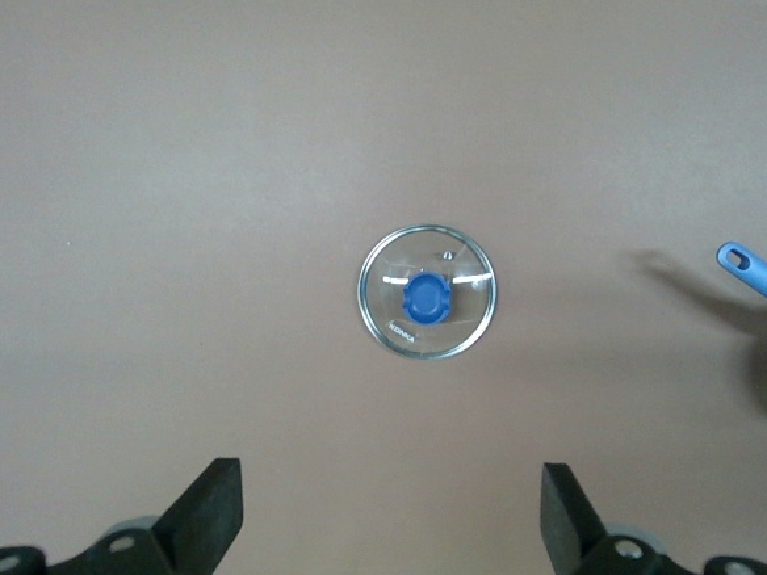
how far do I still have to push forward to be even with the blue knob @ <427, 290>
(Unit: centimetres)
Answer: 43.0 cm
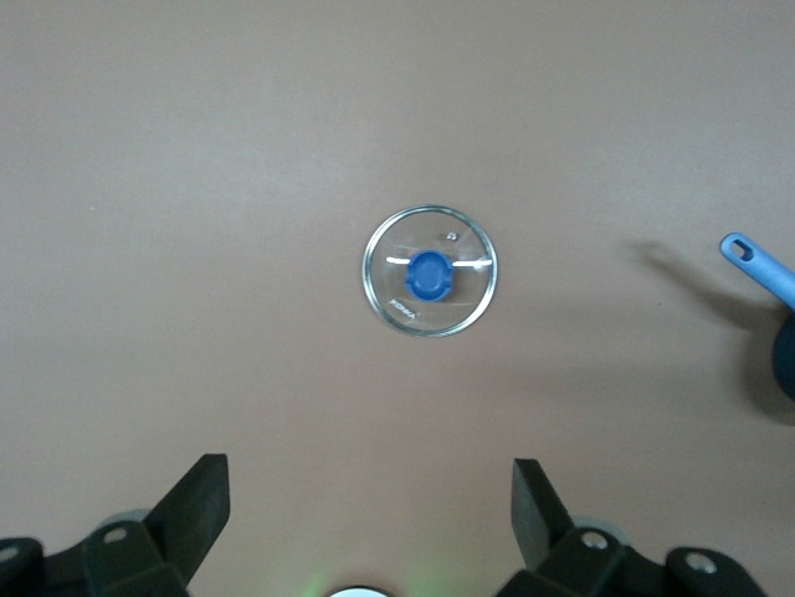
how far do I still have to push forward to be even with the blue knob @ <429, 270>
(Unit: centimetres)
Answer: 41.9 cm
